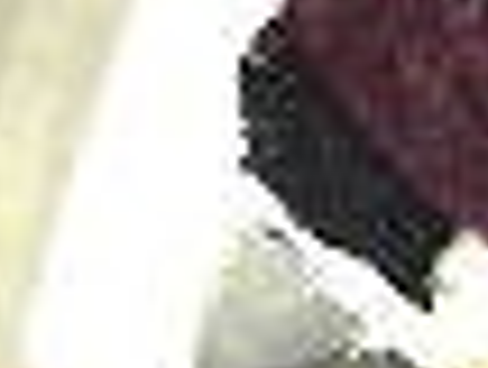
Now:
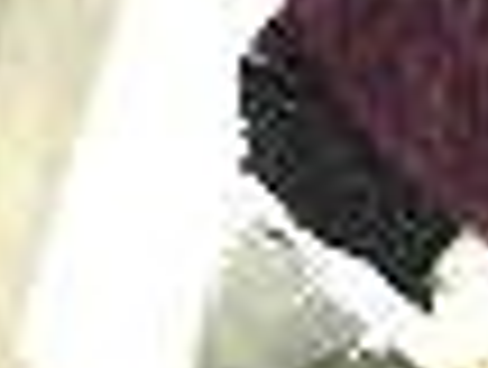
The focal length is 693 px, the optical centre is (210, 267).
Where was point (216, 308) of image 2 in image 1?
[216, 307]
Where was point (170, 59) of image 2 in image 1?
[172, 63]
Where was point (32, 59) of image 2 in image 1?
[38, 62]
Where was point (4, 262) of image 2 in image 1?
[8, 263]
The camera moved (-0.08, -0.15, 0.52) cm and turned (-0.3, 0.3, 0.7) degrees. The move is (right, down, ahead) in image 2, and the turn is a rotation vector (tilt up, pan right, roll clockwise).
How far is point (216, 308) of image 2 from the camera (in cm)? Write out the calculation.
In image 1: (216, 307)
Lens distortion: small
Without the rotation = (216, 307) rotated by (0.3, -0.3, -0.7) degrees = (213, 303)
Shift in y = 303 - 308 = -5 px, too small to triangulate
Depth ~ 20.5 cm
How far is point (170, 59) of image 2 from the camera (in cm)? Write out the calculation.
In image 1: (172, 63)
Lens distortion: too large to triangulate
Depth ~ 36.8 cm
